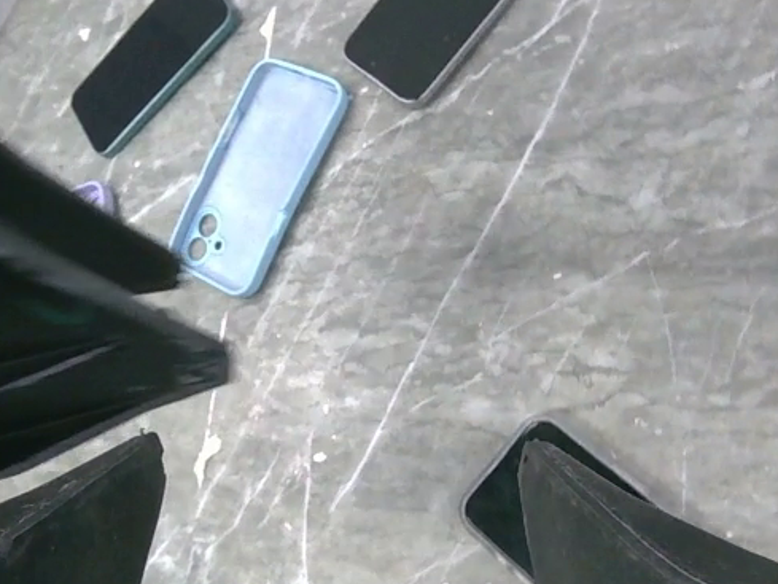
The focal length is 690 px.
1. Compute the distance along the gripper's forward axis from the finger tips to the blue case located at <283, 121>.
335 mm.
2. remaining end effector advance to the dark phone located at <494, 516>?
90 mm.
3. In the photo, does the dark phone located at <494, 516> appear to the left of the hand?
No.
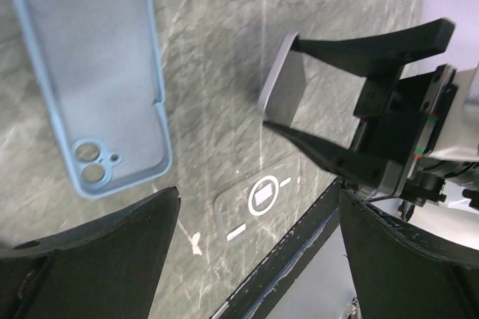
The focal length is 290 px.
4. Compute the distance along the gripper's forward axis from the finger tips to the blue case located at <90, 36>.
99 mm.
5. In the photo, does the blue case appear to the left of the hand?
Yes.
